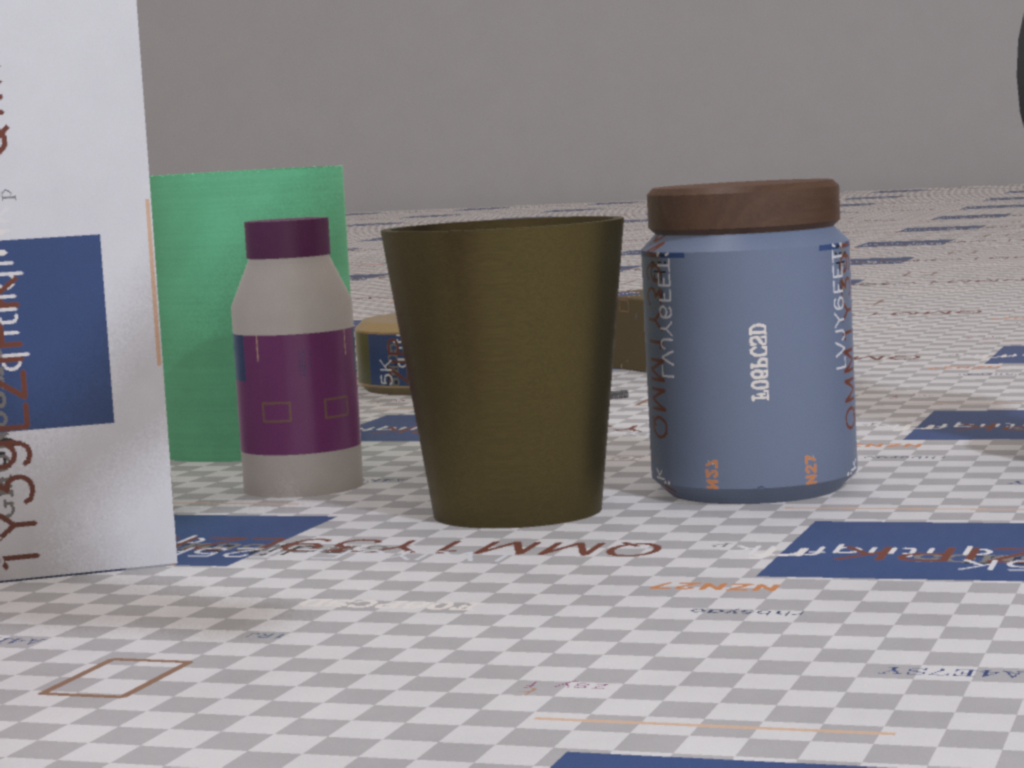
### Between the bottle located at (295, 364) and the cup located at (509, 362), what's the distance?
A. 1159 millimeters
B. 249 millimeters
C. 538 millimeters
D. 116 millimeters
D.

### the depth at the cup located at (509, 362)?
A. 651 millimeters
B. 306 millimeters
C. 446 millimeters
A.

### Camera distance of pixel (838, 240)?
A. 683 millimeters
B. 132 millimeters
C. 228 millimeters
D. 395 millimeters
A.

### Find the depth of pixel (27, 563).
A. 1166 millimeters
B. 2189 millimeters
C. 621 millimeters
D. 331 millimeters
C.

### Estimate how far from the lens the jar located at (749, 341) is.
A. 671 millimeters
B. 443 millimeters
A.

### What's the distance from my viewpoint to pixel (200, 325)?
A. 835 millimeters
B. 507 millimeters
A.

